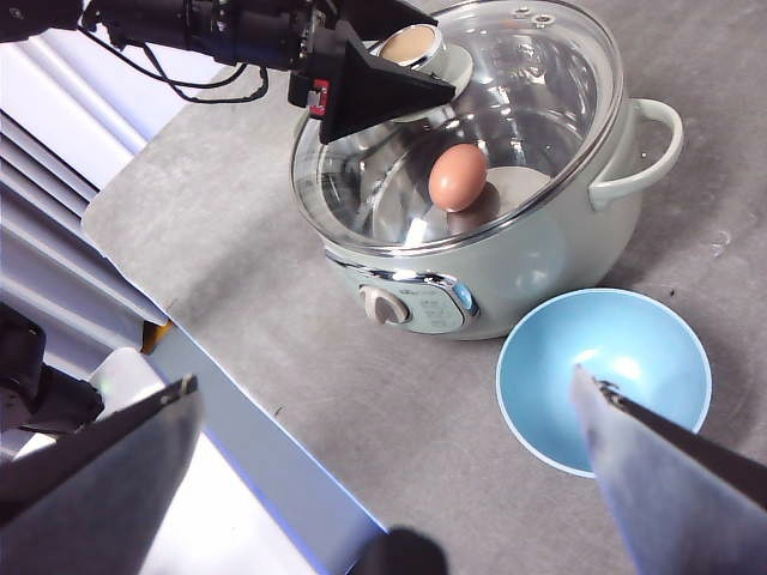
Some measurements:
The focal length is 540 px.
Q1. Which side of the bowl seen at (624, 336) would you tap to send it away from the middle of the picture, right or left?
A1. left

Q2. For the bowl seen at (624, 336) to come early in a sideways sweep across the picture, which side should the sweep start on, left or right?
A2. right

